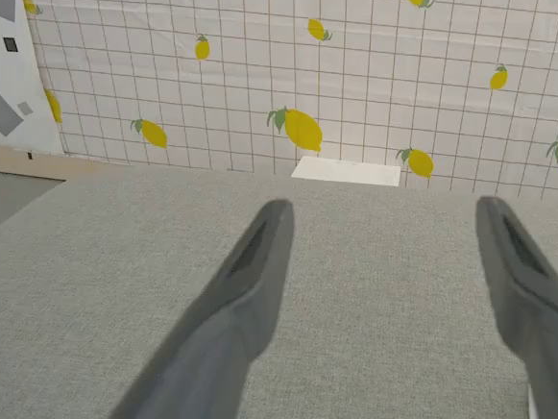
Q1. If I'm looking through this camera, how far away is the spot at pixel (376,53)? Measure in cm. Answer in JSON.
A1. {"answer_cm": 89.1}

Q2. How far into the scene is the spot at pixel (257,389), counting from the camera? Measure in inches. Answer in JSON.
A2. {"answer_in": 11.6}

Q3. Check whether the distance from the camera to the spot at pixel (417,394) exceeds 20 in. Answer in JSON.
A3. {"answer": false}

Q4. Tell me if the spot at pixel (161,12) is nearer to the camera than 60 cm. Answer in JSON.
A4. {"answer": false}

